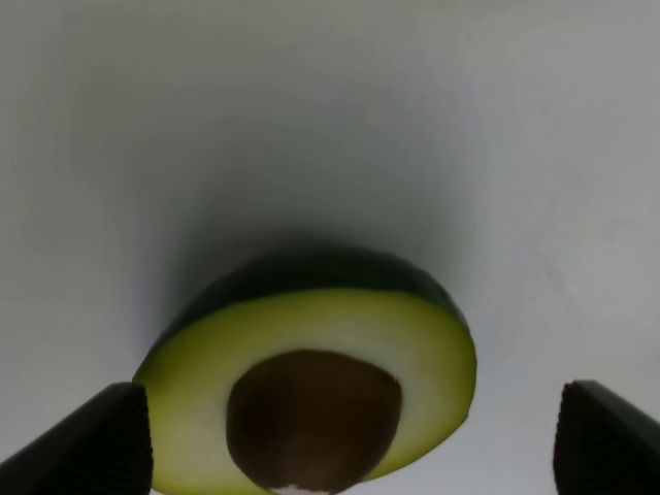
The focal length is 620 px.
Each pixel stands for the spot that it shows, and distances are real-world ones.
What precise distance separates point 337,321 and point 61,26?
89 mm

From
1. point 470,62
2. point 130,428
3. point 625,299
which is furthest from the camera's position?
point 625,299

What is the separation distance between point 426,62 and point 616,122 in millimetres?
45

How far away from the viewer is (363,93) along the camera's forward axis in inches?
5.62

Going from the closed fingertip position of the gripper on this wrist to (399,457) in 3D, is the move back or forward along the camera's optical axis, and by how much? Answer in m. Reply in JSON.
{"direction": "forward", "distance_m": 0.026}

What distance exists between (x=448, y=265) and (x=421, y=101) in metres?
0.04

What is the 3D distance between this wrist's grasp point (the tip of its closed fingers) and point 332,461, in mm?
14

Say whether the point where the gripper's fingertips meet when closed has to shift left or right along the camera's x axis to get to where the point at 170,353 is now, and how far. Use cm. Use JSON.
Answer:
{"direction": "left", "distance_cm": 3.9}

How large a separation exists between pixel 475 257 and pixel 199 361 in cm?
7.3

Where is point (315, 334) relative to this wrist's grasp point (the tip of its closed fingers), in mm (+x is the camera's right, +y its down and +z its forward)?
(-8, -13, 5)

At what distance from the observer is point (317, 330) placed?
128mm

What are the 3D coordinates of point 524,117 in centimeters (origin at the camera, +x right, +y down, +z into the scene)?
(4.3, -3.1, 14.3)

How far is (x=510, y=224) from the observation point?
0.15 meters

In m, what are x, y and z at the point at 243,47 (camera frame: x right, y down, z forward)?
(-0.020, -0.045, 0.139)

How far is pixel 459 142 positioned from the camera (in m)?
0.15

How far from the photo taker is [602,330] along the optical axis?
0.551 feet

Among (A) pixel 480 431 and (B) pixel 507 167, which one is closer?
(B) pixel 507 167

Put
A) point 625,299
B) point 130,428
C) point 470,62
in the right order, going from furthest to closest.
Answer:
point 625,299, point 470,62, point 130,428

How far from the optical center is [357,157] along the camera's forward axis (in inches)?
5.88

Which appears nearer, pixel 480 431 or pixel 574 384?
pixel 574 384

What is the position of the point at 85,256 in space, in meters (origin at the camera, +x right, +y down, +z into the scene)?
(-0.065, 0.001, 0.164)

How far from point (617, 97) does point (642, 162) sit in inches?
0.70

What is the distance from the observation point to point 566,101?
141 millimetres

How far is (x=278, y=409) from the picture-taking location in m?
0.13

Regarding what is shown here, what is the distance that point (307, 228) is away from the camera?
15.8 cm

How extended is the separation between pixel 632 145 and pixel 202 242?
4.18 inches

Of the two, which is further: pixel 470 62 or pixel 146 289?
pixel 146 289
